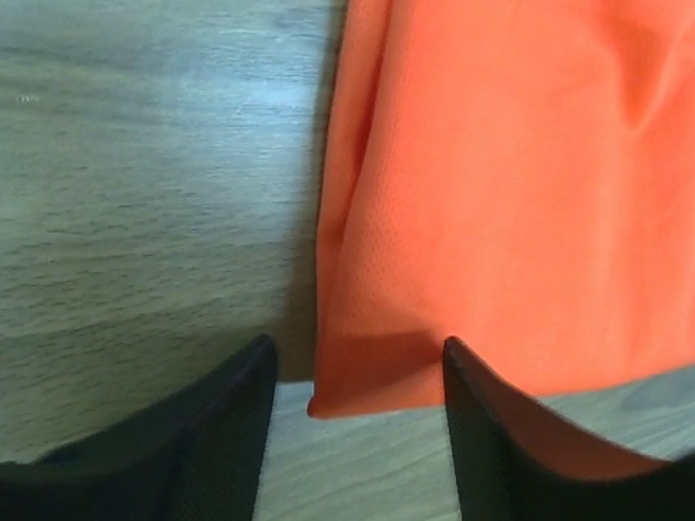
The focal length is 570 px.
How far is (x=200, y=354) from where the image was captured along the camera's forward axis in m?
0.144

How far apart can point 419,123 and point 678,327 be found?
145 mm

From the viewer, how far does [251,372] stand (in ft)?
0.387

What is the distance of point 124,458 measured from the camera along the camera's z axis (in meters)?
0.072

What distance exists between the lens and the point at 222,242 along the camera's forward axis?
0.141m

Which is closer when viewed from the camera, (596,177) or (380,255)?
(380,255)

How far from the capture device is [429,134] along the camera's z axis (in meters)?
0.146

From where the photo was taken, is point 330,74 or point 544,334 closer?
point 330,74

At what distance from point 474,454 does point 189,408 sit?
48mm

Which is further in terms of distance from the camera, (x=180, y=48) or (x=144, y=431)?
(x=180, y=48)

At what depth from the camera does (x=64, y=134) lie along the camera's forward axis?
11.9 centimetres

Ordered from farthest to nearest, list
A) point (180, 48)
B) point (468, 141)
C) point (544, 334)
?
point (544, 334), point (468, 141), point (180, 48)

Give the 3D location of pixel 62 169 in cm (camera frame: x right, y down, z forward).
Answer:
(-5.9, -1.9, 12.1)

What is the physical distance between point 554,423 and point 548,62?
12.0cm

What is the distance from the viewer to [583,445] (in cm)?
7.4

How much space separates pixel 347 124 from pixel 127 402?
0.087m

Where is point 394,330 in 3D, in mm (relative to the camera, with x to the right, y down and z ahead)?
(13, 18, 148)

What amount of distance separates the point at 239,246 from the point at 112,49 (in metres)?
0.051

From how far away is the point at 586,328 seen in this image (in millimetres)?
188

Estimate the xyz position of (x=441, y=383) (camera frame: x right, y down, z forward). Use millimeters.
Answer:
(27, 35, 160)

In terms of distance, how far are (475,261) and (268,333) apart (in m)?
0.061

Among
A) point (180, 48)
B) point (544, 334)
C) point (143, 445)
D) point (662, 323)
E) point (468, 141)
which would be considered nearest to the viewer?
point (143, 445)

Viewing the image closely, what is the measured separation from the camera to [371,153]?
0.462 ft
